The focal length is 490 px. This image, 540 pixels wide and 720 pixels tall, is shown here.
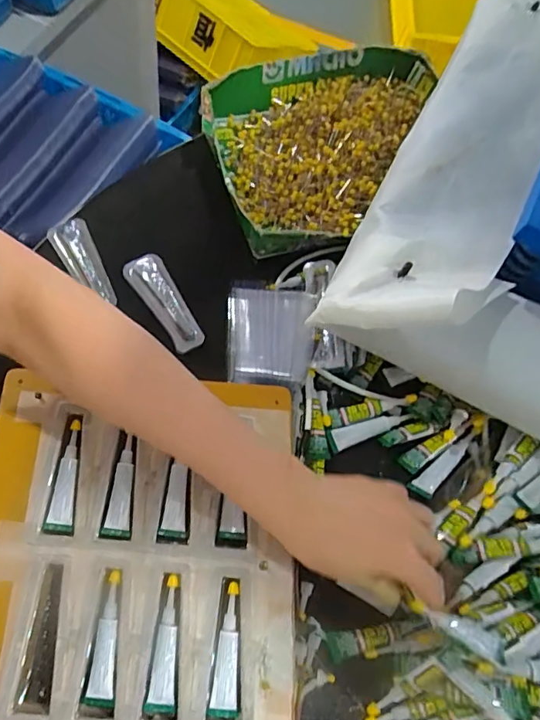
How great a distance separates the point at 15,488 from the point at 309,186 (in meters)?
0.38

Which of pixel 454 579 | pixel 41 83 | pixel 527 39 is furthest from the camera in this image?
pixel 41 83

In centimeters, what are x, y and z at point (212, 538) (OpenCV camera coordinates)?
(-4.5, 13.1, 34.2)

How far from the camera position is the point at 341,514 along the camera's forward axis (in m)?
0.31

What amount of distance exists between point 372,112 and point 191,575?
46.7cm

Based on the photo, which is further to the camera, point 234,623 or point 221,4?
point 221,4

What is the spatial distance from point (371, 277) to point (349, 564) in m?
0.21

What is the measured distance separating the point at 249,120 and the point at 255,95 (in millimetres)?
29

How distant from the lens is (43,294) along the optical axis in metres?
0.28

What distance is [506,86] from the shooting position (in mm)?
487

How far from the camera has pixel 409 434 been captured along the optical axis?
1.409 feet

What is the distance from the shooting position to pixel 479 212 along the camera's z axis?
1.362 feet

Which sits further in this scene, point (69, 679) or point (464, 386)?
point (464, 386)

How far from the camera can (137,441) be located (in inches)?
14.05

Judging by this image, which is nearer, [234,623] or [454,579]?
[234,623]

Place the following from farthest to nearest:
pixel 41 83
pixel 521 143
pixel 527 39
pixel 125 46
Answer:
pixel 125 46
pixel 41 83
pixel 527 39
pixel 521 143

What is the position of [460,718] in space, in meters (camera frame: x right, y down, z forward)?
(0.126, 0.248, 0.339)

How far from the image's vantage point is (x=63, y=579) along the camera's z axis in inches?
12.08

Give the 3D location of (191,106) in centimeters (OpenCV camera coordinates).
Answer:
(-23.8, -67.6, 142.6)

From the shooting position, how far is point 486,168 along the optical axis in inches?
17.33

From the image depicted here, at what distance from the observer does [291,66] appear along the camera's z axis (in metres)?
0.54

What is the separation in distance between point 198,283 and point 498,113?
11.01 inches

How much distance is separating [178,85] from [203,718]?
153.9 cm
